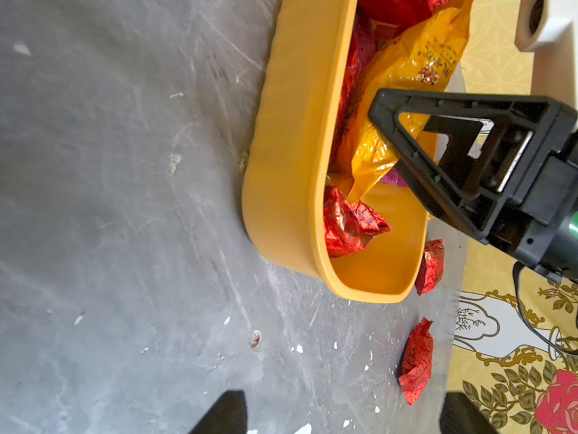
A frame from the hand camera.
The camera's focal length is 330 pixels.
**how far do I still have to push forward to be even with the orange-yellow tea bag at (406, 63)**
5.0 in

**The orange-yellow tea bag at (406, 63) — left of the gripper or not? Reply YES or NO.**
NO

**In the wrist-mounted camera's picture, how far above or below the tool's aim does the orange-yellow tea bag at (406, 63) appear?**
3.1 in up

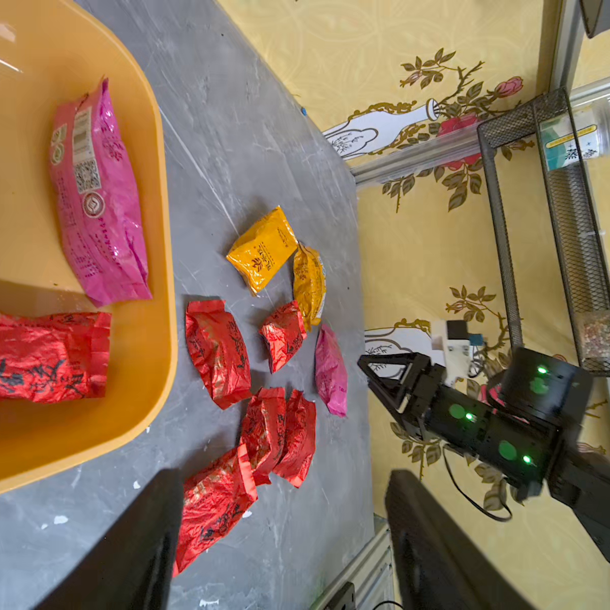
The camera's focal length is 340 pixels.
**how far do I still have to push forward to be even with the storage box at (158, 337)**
5.4 in

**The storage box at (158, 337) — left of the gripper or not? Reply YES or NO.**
YES

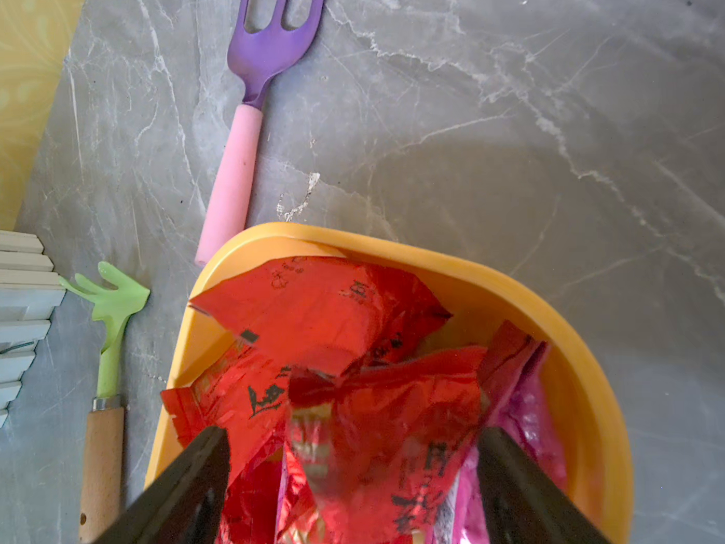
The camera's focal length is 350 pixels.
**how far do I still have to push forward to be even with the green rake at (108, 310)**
6.8 in

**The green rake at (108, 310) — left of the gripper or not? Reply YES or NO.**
YES

